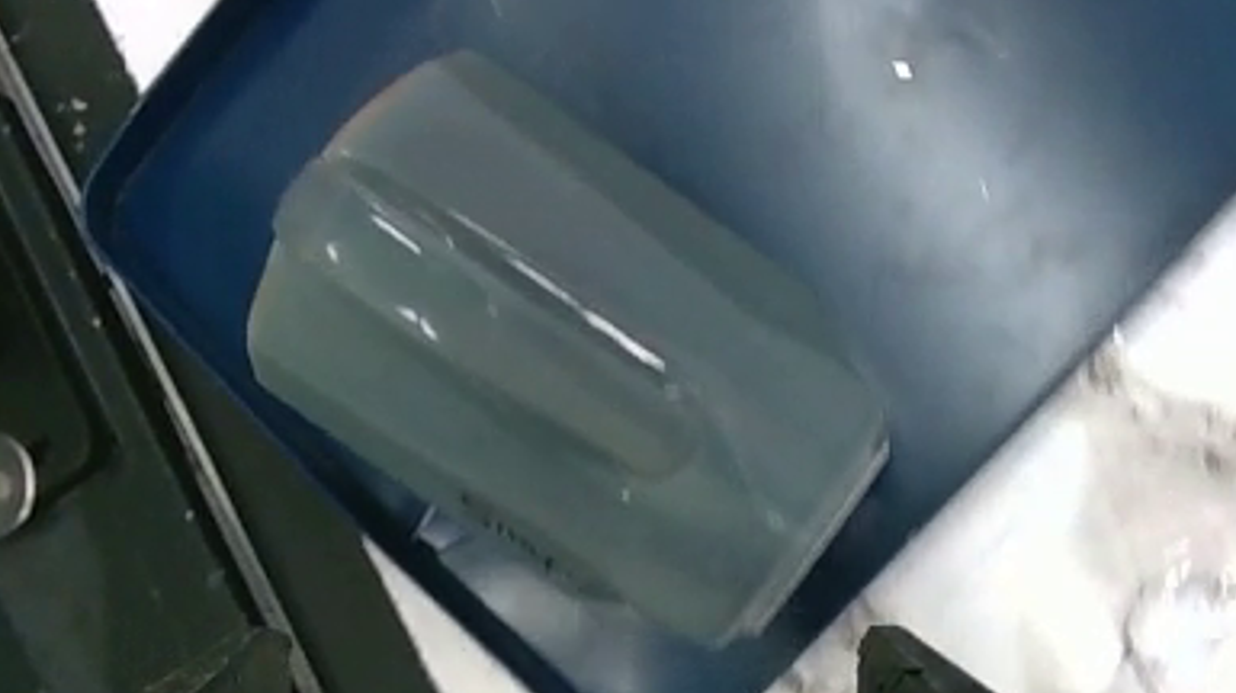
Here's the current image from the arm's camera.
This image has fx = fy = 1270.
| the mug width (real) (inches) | 3.0 |
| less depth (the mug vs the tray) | mug |
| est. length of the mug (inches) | 4.5 |
